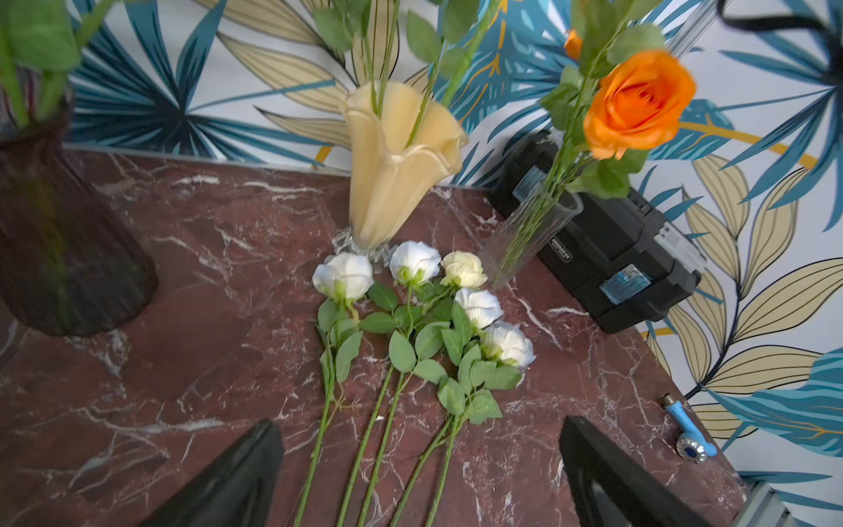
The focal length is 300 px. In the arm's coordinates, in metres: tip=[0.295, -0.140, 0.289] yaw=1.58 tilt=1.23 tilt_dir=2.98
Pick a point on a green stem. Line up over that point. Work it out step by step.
Green stem: pixel (355, 469)
Where the gripper would land: (302, 502)
Error right in the image ≈ 0.047 m
Error up in the image ≈ 0.028 m
Image right, in the arm's axes = (cos(yaw), sin(yaw)) = (cos(1.58), sin(1.58)) = (-0.009, 1.000)
Image up, in the arm's axes = (-sin(yaw), cos(yaw)) = (-1.000, -0.009)
Move = error right · image right + error up · image up = 0.047 · (-0.009, 1.000) + 0.028 · (-1.000, -0.009) = (-0.028, 0.047) m
Target = tip + move = (0.295, -0.140) + (-0.028, 0.047) = (0.267, -0.093) m
Length of the move = √((-0.028)² + 0.047²) = 0.055 m
Lined up before the move (within 0.02 m)? 0.055 ≥ 0.02, so no
